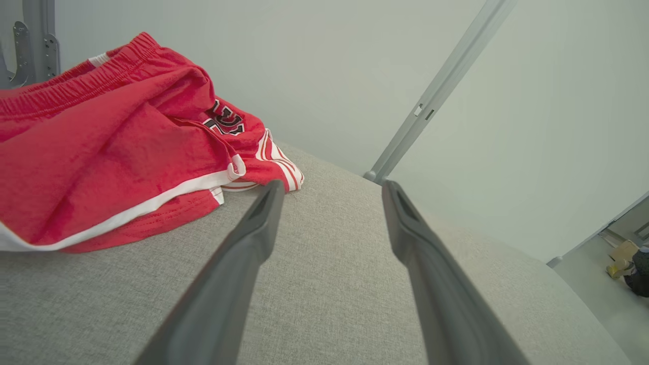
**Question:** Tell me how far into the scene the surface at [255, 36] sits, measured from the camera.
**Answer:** 57.0 cm

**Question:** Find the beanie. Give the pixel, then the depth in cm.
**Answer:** can't see any beanie

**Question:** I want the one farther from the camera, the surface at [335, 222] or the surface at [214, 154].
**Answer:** the surface at [335, 222]

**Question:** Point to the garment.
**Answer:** [111, 151]

